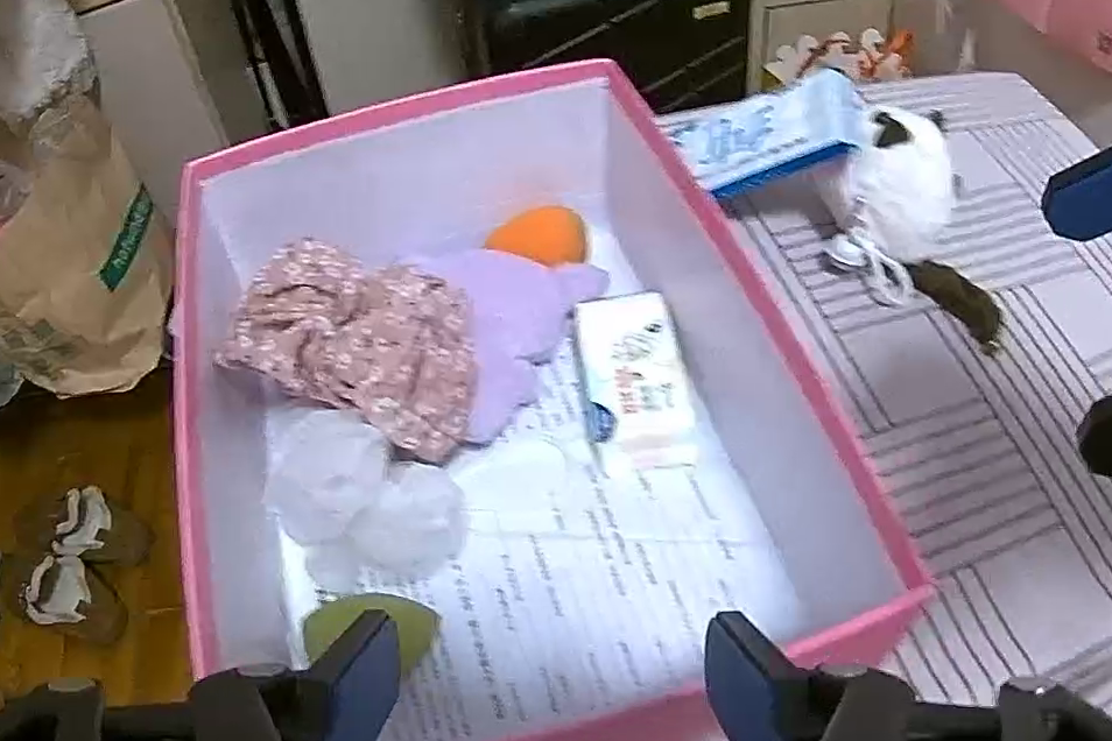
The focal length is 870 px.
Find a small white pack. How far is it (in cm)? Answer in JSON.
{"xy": [640, 379], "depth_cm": 37.5}
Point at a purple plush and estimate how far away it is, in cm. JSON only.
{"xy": [523, 326], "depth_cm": 39.2}
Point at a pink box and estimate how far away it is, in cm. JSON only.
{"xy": [407, 111], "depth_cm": 37.3}
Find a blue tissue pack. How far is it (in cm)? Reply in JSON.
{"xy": [780, 140], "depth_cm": 41.8}
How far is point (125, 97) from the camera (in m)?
1.138
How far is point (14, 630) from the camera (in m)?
1.063
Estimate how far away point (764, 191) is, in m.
0.478
